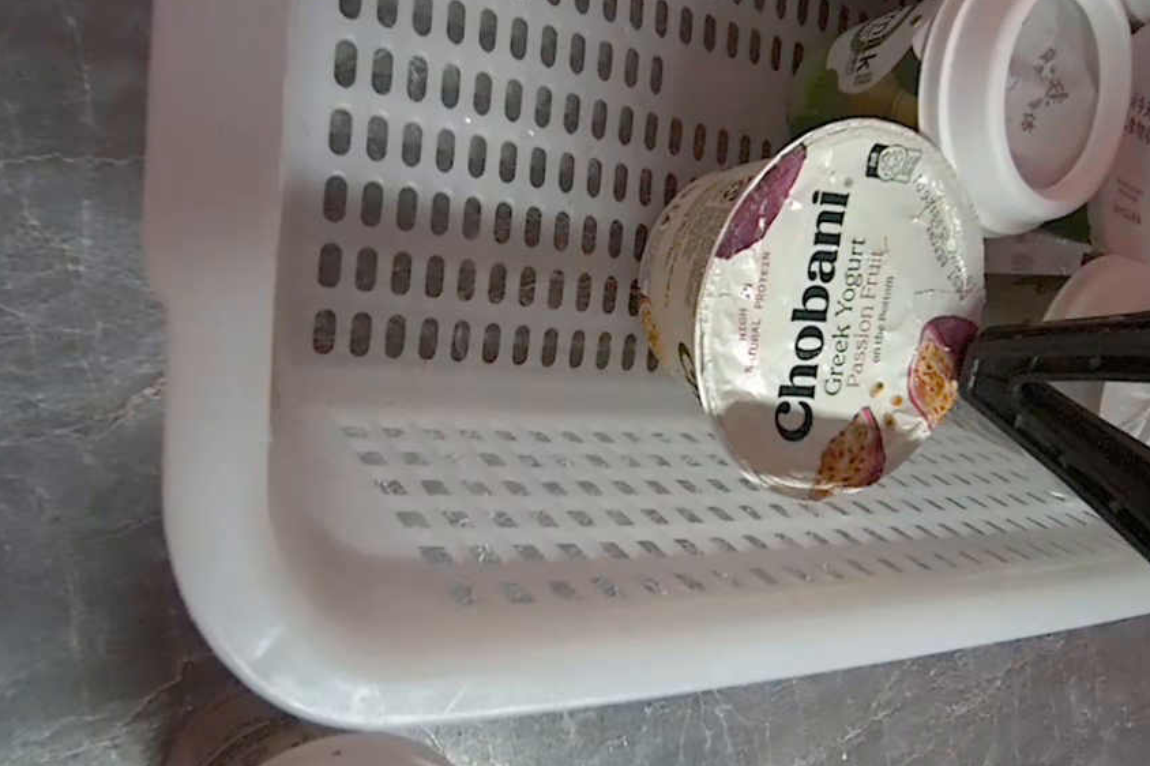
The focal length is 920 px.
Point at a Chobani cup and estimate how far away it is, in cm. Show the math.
Position in the image: (814, 254)
Edges: (763, 162), (891, 469)
Size in pixels = √((891 − 763)² + (469 − 162)²) = 333 px
True size ≈ 8.9 cm
Distance from the camera = focal length × true size ÷ size in pixels = 920 × 8.9 ÷ 333 = 24.6 cm
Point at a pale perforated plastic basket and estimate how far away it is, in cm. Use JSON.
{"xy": [496, 4], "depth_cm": 25.0}
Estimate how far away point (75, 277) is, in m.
0.21
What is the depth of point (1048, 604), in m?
0.24
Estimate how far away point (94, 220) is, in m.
0.21
